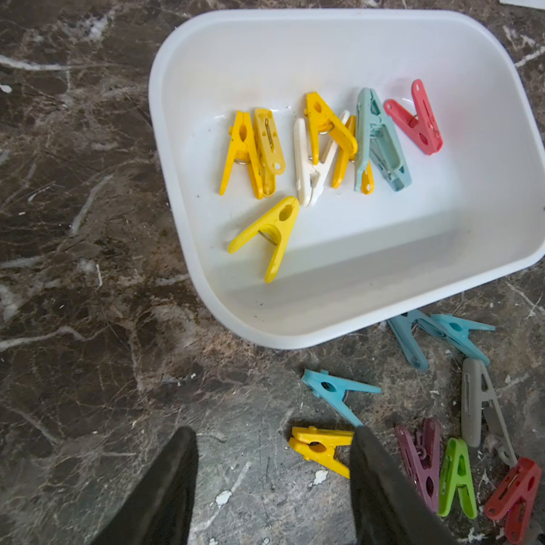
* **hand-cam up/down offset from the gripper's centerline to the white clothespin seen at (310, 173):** Up 2 in.
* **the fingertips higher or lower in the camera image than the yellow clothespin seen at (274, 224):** Lower.
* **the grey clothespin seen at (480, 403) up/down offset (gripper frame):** Down 4 in.
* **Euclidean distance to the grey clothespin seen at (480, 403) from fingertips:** 8 in.
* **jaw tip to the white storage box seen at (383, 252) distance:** 7 in.
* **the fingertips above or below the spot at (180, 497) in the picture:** Above.
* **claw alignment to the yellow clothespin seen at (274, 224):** Right 0 in and up 1 in.
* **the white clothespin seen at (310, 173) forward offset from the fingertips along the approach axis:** 6 in.
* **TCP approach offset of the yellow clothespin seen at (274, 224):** 5 in.
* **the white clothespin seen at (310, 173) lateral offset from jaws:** Right 1 in.
